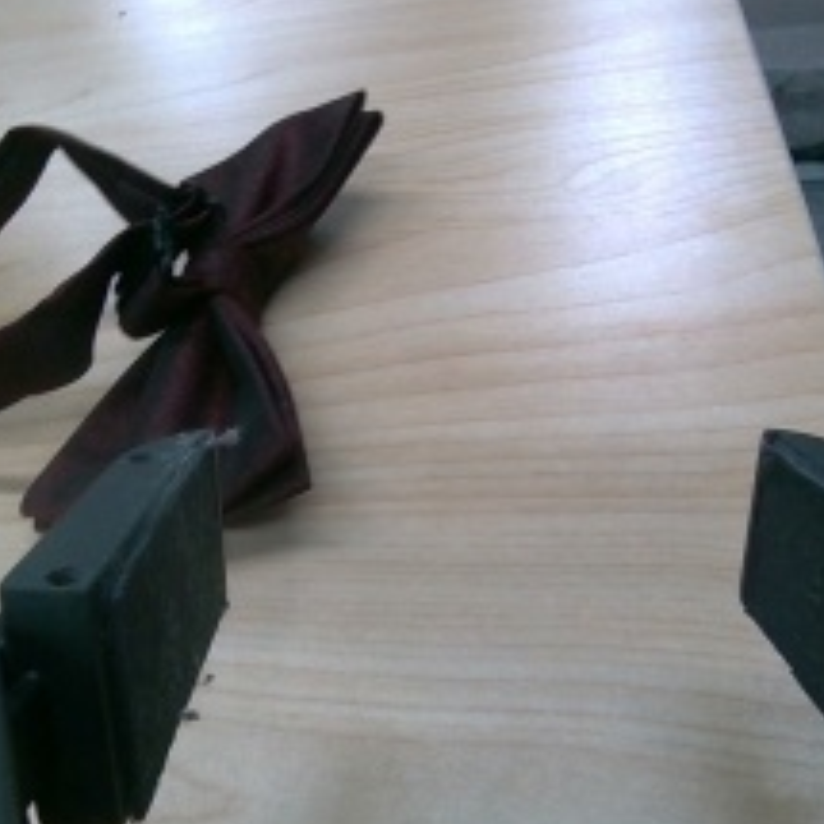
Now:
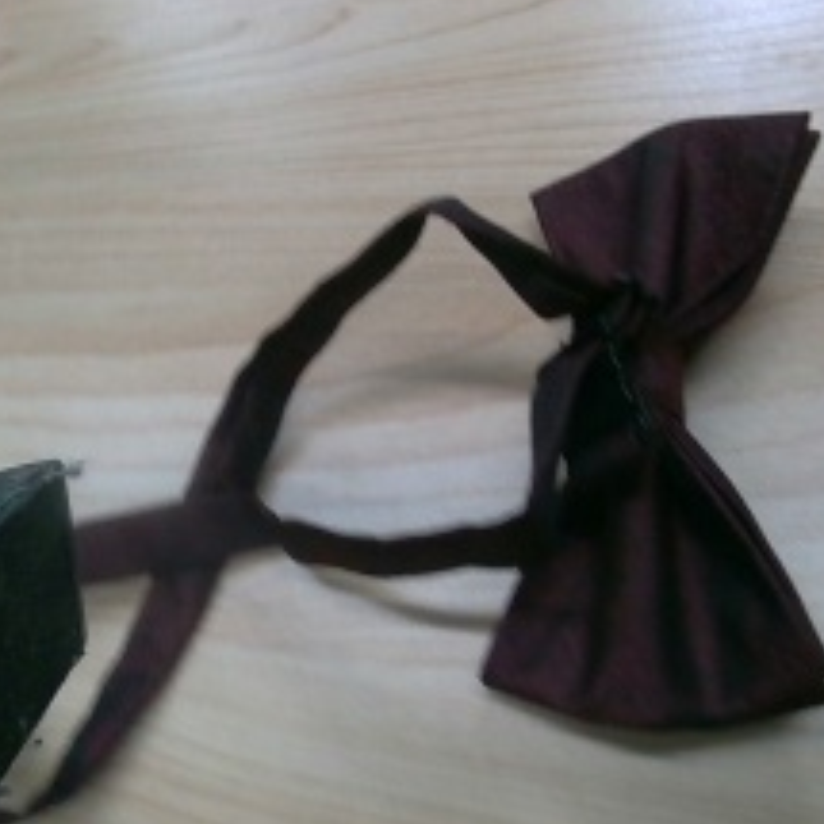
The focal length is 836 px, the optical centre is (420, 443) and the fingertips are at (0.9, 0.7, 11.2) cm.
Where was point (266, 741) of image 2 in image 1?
out of view
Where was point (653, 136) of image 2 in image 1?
[266, 129]
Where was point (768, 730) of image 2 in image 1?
[274, 543]
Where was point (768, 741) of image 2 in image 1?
[273, 553]
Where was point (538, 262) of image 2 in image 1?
[122, 172]
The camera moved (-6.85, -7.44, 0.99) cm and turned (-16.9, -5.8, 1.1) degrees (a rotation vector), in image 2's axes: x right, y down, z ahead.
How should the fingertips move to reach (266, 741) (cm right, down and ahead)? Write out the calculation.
Match in image 1: out of view, so can't triangulate
Depth by eye ≈ 16.1 cm
Right of the camera = (x − centre x) × depth / focal length = (266 − 420) × 16.1 / 836 = -3.0 cm
Down from the camera = (y − centre y) × depth / focal length = (741 − 443) × 16.1 / 836 = 5.7 cm
Offset = (right, down, depth) − fingertips = (-3.0, 5.7, 16.1) − (0.9, 0.7, 11.2) = (-3.9, 5.0, 4.9) cm
Would closing now pinch that exact spot? no
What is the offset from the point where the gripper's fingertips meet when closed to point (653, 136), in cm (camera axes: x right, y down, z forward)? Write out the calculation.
Match in image 1: (266, 129)
Lens distortion: small
Corrected for the turn = (266, 129) rotated by (16.9, 5.8, -1.1) degrees = (324, -187)
Disparity in x = 324 − 653 = -329 px
Pixels from centre = 324 − 420 = -96 px
Depth = (focal length × move right − pixels from centre × move ahead) / disparity = (836 × (-6.85) − (-96) × 0.99) / (-329) = (-5726.6 − (-95.04)) / (-329) = -5631.56 / (-329) = 17.1 cm
Right of the camera = (x − centre x) × depth / focal length = (653 − 420) × 17.1 / 836 = 4.8 cm
Down from the camera = (y − centre y) × depth / focal length = (136 − 443) × 17.1 / 836 = -6.3 cm
Offset = (right, down, depth) − fingertips = (4.8, -6.3, 17.1) − (0.9, 0.7, 11.2) = (3.9, -7.0, 5.9) cm
Would closing now pinch that exact spot? no
